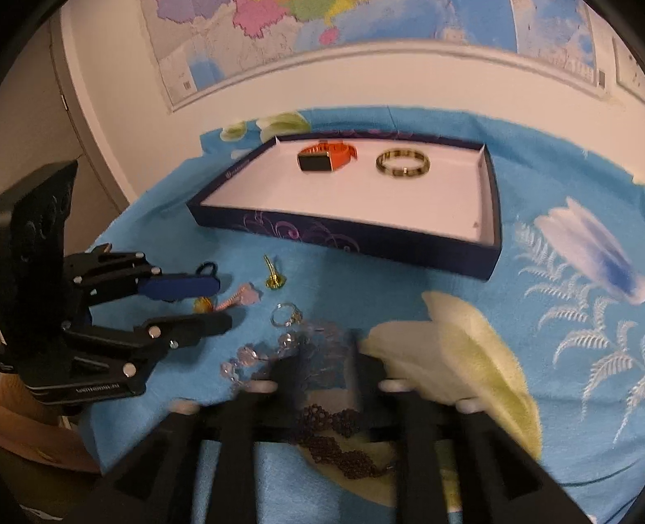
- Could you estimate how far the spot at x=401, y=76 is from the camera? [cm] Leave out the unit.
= 28.7
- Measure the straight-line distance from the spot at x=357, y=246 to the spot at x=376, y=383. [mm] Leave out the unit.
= 112
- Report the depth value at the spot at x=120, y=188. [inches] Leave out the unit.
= 38.6
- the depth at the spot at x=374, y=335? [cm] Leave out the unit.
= 13.8
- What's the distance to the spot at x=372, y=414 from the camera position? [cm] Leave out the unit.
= 6.8
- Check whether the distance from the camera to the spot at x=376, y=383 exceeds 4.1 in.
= no
